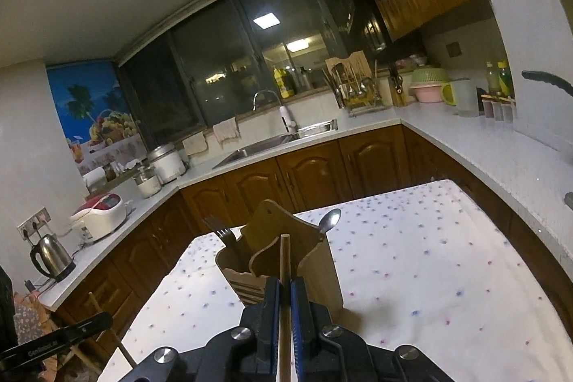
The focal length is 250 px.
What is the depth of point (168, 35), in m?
1.630
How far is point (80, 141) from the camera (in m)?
1.416
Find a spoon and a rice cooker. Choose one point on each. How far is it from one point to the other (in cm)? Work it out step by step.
Spoon: pixel (331, 216), depth ≈ 27.8 cm
Rice cooker: pixel (102, 214), depth ≈ 103.5 cm
Difference in the image plane ≈ 97.2 cm
Depth difference = 103.5 - 27.8 = 75.7 cm
Total distance = √(difference in the image plane² + depth difference²) = √(97.2² + 75.7²) = 123.2 cm
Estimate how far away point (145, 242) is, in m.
1.224
